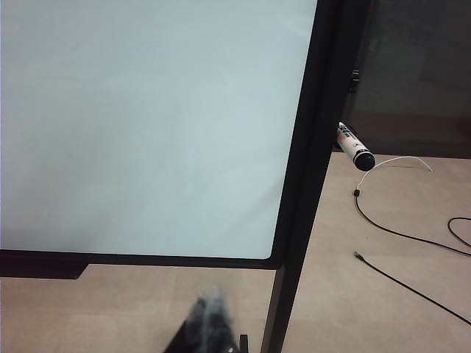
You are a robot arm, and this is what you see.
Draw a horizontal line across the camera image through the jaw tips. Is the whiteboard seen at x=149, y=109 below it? No.
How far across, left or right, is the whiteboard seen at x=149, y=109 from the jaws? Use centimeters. Left: 7 centimeters.
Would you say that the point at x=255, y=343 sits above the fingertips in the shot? No.
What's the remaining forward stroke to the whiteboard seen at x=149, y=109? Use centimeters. 22 centimeters.
